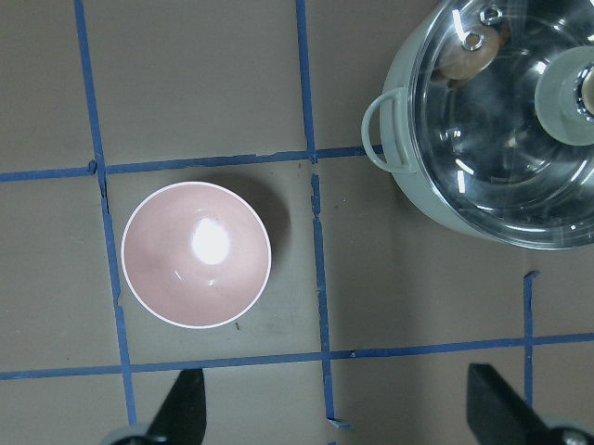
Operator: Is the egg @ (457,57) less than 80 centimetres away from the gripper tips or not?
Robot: yes
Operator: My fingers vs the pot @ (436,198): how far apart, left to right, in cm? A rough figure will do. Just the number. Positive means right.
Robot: 10
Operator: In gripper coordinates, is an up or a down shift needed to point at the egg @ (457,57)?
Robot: up
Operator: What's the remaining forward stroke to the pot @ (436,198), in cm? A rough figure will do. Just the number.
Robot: 21
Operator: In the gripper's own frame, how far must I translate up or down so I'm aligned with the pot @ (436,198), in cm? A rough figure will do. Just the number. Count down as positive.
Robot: -6
